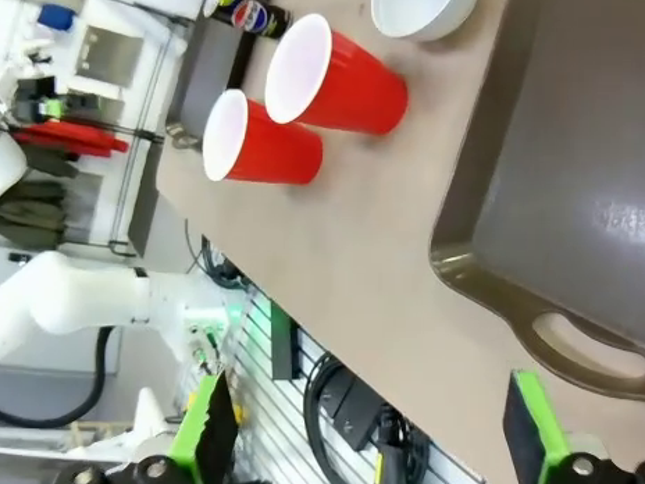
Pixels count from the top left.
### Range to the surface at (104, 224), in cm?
about 394.5cm

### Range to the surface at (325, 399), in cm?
about 71.2cm

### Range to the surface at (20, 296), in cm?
about 76.2cm

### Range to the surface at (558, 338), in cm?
about 30.0cm

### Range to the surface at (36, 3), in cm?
about 299.9cm

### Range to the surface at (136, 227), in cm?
about 398.3cm

